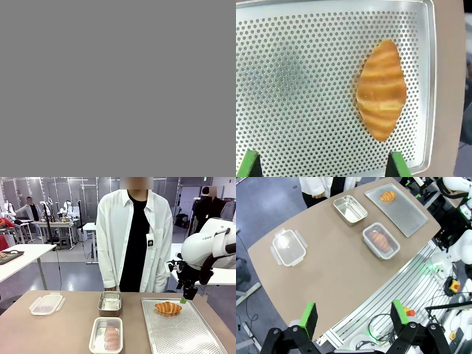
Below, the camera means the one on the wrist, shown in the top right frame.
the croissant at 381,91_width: 0.07 m
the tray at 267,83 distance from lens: 0.30 m
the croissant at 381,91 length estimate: 0.14 m
